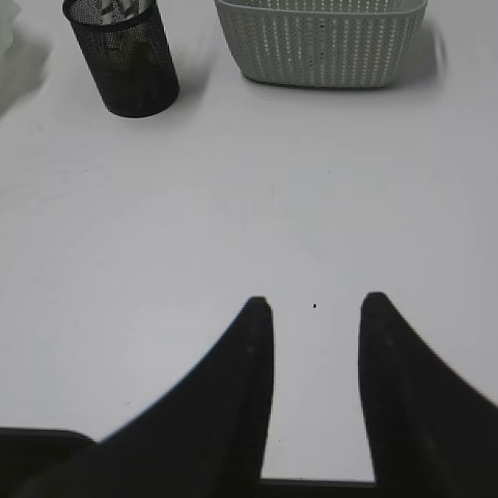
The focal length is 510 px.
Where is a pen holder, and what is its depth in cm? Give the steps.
Position in the image: (122, 57)
Edge pixels: (88, 63), (167, 41)
Size in pixels = sqrt((167 - 88)^2 + (63 - 41)^2) = 82 px
Real size: about 7.2 cm
Depth = focal length * real size / size in pixels = 510 * 7.2 / 82 = 44.8 cm
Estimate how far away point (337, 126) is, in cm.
48.7
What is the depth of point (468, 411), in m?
0.074
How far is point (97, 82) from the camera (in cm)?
47.9
